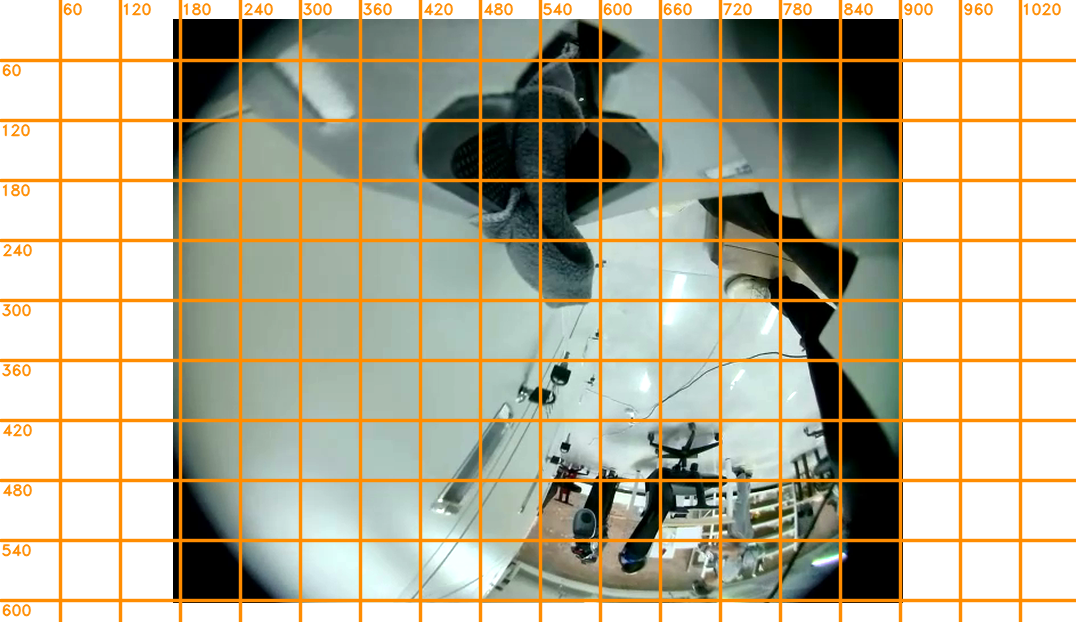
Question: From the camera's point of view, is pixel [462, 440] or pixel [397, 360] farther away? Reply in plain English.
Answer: Pixel [462, 440] lies farther out.

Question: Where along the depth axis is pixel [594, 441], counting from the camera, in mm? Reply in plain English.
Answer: 1576 millimeters.

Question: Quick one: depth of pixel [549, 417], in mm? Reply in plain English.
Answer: Around 287 millimeters.

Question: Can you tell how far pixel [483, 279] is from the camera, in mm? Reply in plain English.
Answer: I'd say 104 millimeters.

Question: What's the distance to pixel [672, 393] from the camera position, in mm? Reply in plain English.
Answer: Roughly 863 millimeters.

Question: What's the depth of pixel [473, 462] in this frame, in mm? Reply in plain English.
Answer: About 104 millimeters.

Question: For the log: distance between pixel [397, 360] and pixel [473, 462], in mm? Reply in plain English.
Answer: The distance is about 109 millimeters.

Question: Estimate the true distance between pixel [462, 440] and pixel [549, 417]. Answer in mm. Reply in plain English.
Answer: The distance is about 233 millimeters.

